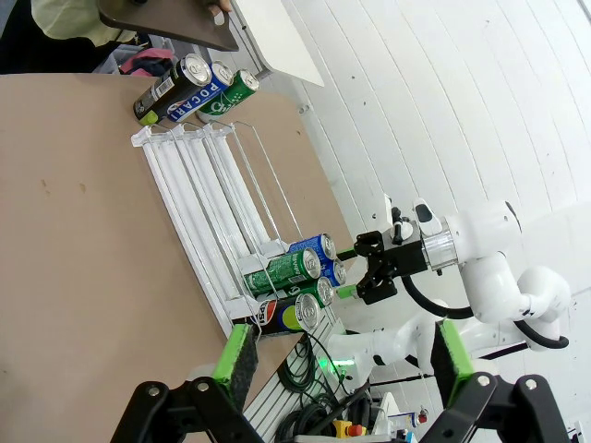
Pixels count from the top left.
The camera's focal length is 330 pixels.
the point at <458, 160> camera range (m):
1.69
the point at <444, 79> depth value (m):
1.61
measured depth of the point at <481, 159> (m):
1.64
front-most of the point at <486, 317>, the point at <156, 377>:
point at <156, 377>
